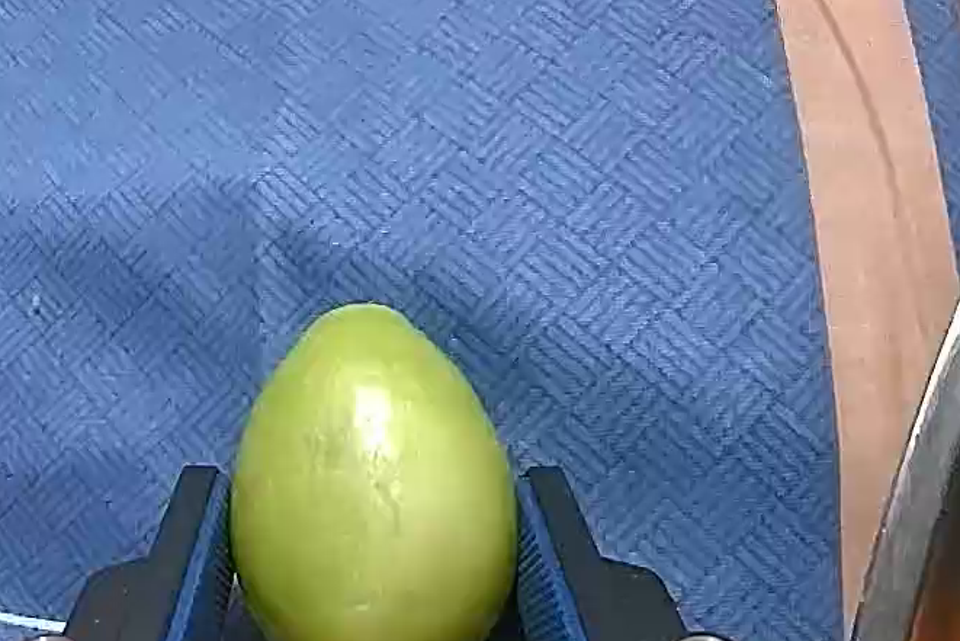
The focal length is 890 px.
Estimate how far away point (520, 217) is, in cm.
14.1
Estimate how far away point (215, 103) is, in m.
0.166
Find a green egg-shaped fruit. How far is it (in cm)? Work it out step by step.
Location: (371, 481)
Opposite edges: (231, 518), (511, 480)
Span in pixels = √((511 − 231)² + (518 − 480)²) = 283 px
Actual span ≈ 3.5 cm
Depth = focal length × actual span / span in pixels = 890 × 3.5 / 283 = 11.0 cm
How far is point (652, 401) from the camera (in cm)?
12.6
